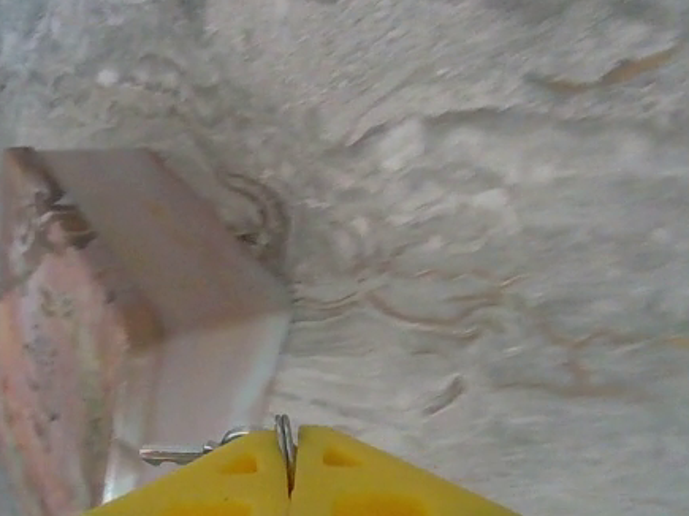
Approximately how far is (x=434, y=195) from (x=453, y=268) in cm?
2.6

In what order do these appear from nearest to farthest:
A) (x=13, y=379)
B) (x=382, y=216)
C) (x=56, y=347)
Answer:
(x=382, y=216)
(x=56, y=347)
(x=13, y=379)

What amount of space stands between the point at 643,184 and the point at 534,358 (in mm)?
63

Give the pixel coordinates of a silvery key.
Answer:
[282, 431]

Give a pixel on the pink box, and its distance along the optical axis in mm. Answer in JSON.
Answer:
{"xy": [92, 307], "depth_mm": 248}

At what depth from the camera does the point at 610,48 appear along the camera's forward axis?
0.170 metres

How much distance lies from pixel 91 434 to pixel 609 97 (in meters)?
0.242

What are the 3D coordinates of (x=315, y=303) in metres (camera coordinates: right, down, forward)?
(-0.013, 0.020, 0.276)

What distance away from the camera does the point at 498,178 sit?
201 millimetres

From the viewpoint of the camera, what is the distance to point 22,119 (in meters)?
0.567

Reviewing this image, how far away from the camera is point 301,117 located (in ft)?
0.873

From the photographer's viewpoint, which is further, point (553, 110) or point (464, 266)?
point (464, 266)

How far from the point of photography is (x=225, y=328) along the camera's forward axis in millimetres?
262

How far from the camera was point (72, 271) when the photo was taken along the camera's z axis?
261mm

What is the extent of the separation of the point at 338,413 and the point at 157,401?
78 millimetres

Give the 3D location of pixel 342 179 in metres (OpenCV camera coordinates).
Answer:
(-0.001, -0.032, 0.253)

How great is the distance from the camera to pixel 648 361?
0.577 feet

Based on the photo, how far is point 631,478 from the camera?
184mm

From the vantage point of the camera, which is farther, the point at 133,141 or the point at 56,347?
the point at 133,141
